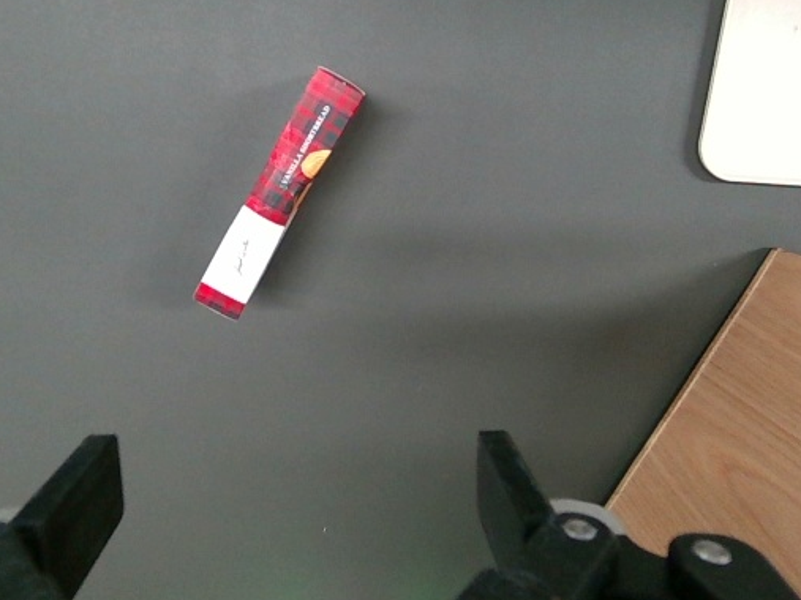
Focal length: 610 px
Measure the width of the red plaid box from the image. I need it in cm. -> 4 cm
